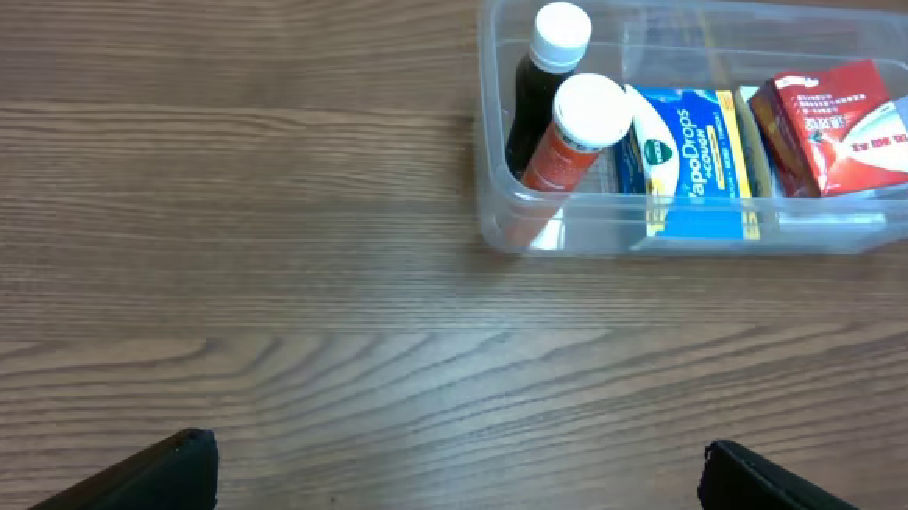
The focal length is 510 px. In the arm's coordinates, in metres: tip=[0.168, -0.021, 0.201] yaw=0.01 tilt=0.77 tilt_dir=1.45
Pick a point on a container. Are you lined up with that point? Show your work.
Container: at (668, 42)
Going straight down, the gripper lands at: (407, 446)
Gap right in the picture ≈ 0.149 m
Gap up in the picture ≈ 0.242 m
Picture right, in the arm's axes = (cos(yaw), sin(yaw)) = (cos(0.01), sin(0.01)) = (1.000, 0.010)
Picture up, in the arm's axes = (-sin(yaw), cos(yaw)) = (-0.010, 1.000)
Move = gap right * picture right + gap up * picture up = 0.149 * (1.000, 0.010) + 0.242 * (-0.010, 1.000) = (0.147, 0.243) m
Goal = tip + move = (0.168, -0.021) + (0.147, 0.243) = (0.315, 0.222) m
Distance to move = sqrt(0.147^2 + 0.243^2) = 0.284 m
Lined up (within 0.02 m)? 0.284 >= 0.02, so no
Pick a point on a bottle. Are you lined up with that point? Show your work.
Bottle: at (592, 108)
Going straight down, the gripper lands at: (407, 446)
Gap right in the picture ≈ 0.065 m
Gap up in the picture ≈ 0.136 m
Picture right, in the arm's axes = (cos(yaw), sin(yaw)) = (cos(0.01), sin(0.01)) = (1.000, 0.010)
Picture up, in the arm's axes = (-sin(yaw), cos(yaw)) = (-0.010, 1.000)
Move = gap right * picture right + gap up * picture up = 0.065 * (1.000, 0.010) + 0.136 * (-0.010, 1.000) = (0.064, 0.137) m
Goal = tip + move = (0.168, -0.021) + (0.064, 0.137) = (0.232, 0.116) m
Distance to move = sqrt(0.064^2 + 0.137^2) = 0.151 m
Lined up (within 0.02 m)? 0.151 >= 0.02, so no
